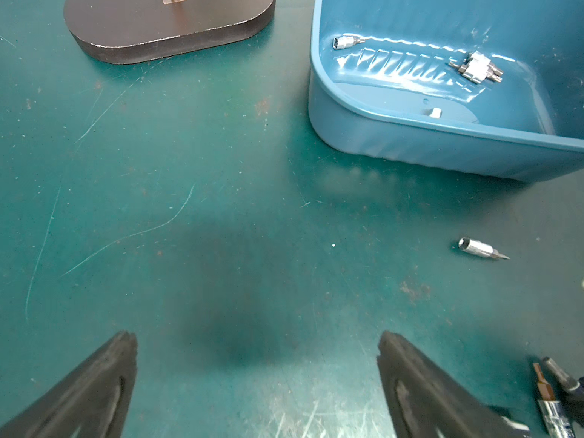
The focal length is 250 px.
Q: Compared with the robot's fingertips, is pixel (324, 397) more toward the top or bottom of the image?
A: bottom
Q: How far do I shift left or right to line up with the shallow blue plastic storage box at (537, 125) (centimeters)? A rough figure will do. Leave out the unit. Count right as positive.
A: +25
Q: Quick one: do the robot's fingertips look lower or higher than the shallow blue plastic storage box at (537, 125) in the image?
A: lower
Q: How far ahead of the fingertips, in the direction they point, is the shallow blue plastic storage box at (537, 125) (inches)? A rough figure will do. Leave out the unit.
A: 7
